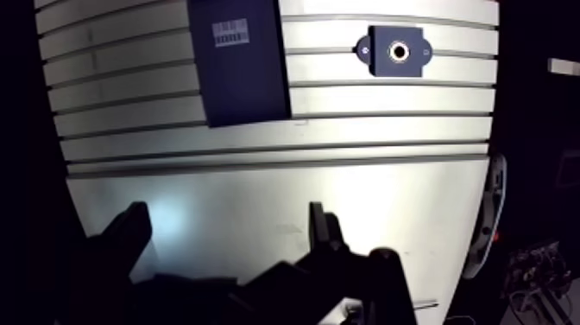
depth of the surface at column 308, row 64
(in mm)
Around 468 mm.

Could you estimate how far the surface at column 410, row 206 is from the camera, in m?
Around 0.552 m.

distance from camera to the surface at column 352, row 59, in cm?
Around 46.3 cm.

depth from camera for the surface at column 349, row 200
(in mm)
Around 555 mm.

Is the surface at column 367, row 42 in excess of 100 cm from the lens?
No.

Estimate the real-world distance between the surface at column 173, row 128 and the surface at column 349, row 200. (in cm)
Around 31.8 cm.

